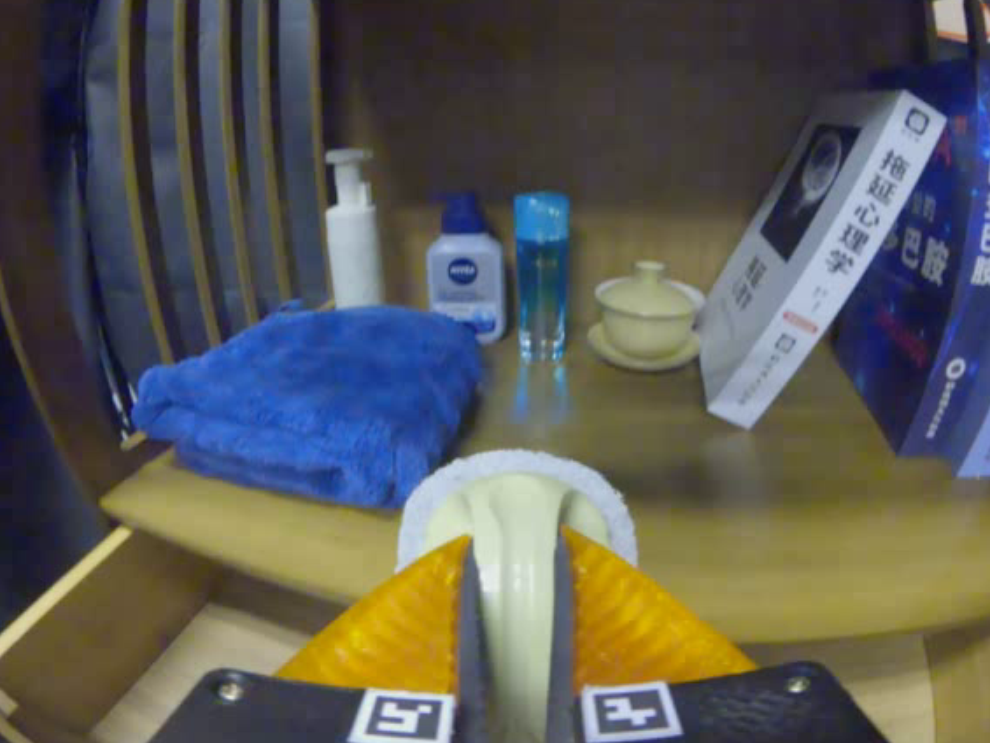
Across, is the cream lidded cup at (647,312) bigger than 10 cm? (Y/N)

N

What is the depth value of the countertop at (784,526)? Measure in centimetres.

Somewhere near 24.9 cm.

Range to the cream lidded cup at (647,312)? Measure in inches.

14.8 in or so.

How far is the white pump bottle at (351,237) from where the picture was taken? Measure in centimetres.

Close to 43.2 cm.

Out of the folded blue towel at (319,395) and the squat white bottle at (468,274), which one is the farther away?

Probably the squat white bottle.

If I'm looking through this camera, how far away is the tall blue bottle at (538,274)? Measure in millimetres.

The tall blue bottle at (538,274) sits about 406 mm away.

